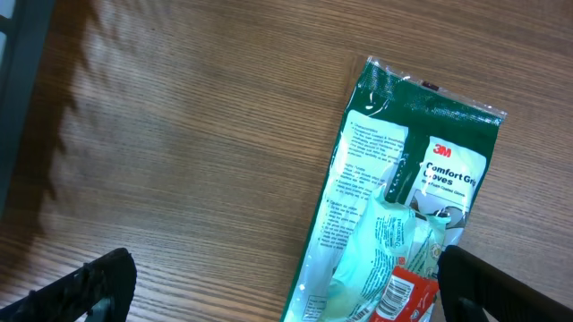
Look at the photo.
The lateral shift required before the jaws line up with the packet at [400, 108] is 0.096 meters to the right.
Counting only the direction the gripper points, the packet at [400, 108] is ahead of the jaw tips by 0.168 meters.
